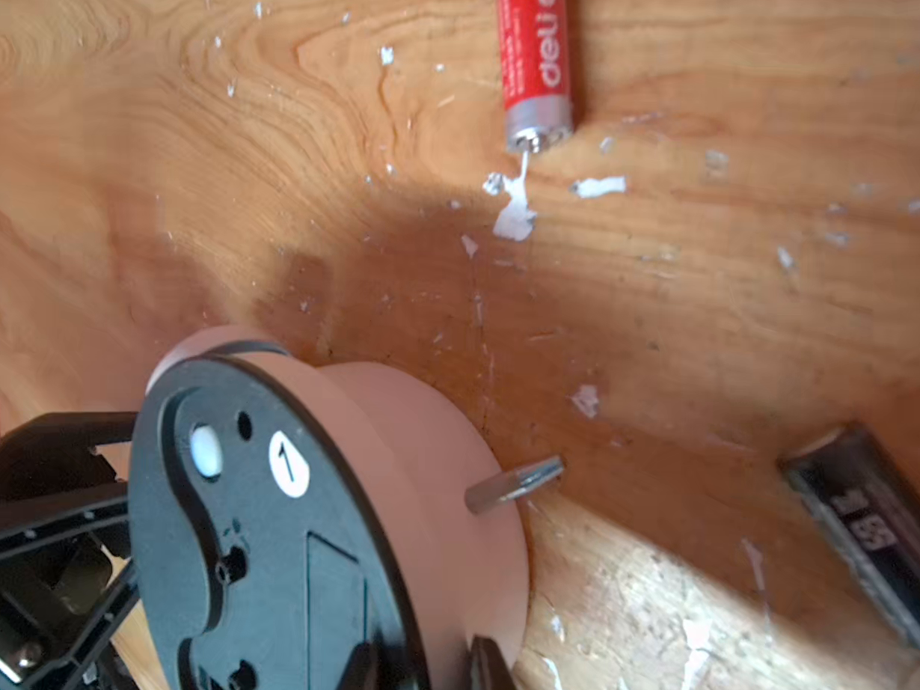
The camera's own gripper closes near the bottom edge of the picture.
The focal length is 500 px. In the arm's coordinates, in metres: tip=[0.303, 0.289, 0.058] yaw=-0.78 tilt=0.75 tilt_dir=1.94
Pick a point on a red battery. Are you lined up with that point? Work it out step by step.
Red battery: pixel (537, 46)
Spot straight below the gripper: (474, 629)
Offset right in the image ≈ 0.000 m
Offset up in the image ≈ 0.110 m
Image right, in the arm's axes = (cos(yaw), sin(yaw)) = (cos(-0.78), sin(-0.78)) = (0.711, -0.703)
Image up, in the arm's axes = (-sin(yaw), cos(yaw)) = (0.703, 0.711)
Move = offset right × image right + offset up × image up = 0.000 × (0.711, -0.703) + 0.110 × (0.703, 0.711) = (0.077, 0.078) m
Target = tip + move = (0.303, 0.289) + (0.077, 0.078) = (0.380, 0.367) m
Length of the move = √(0.077² + 0.078²) = 0.110 m
Lined up (within 0.02 m)? 0.110 ≥ 0.02, so no
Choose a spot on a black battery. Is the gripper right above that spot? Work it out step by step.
Black battery: pixel (915, 566)
Spot straight below the gripper: (474, 629)
Offset right in the image ≈ 0.065 m
Offset up in the image ≈ 0.030 m
Image right, in the arm's axes = (cos(yaw), sin(yaw)) = (cos(-0.78), sin(-0.78)) = (0.711, -0.703)
Image up, in the arm's axes = (-sin(yaw), cos(yaw)) = (0.703, 0.711)
Move = offset right × image right + offset up × image up = 0.065 × (0.711, -0.703) + 0.030 × (0.703, 0.711) = (0.067, -0.024) m
Target = tip + move = (0.303, 0.289) + (0.067, -0.024) = (0.370, 0.265) m
Length of the move = √(0.067² + (-0.024)²) = 0.071 m
Lined up (within 0.02 m)? 0.071 ≥ 0.02, so no
